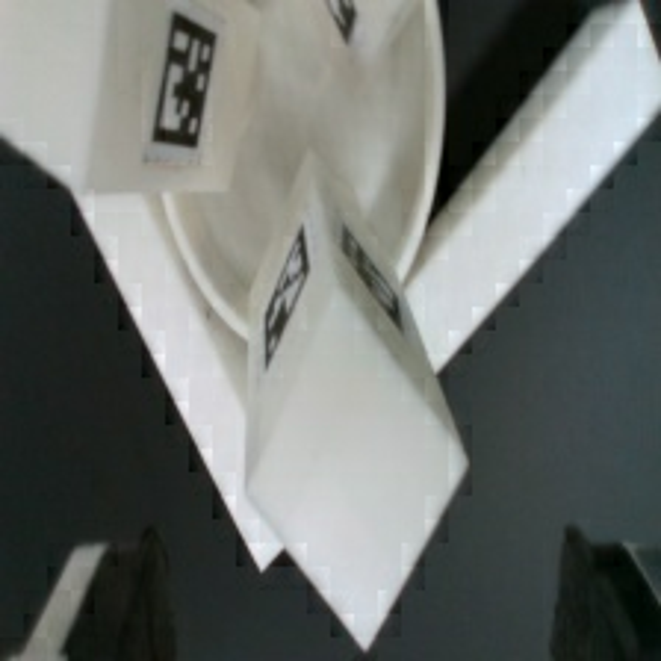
<question>Has point <405, 314> got more than 2 inches of space between it and the camera?
A. Yes
B. No</question>
<answer>A. Yes</answer>
<question>What's the distance to point <423, 385> from the camera position?
A. 4.2 inches
B. 1.1 inches
C. 2.2 inches</question>
<answer>A. 4.2 inches</answer>
<question>distance camera point <157, 482>
A. 19.0 inches
B. 8.7 inches</question>
<answer>B. 8.7 inches</answer>
<question>point <568, 452> further than 18 inches from cam
A. No
B. Yes</question>
<answer>A. No</answer>
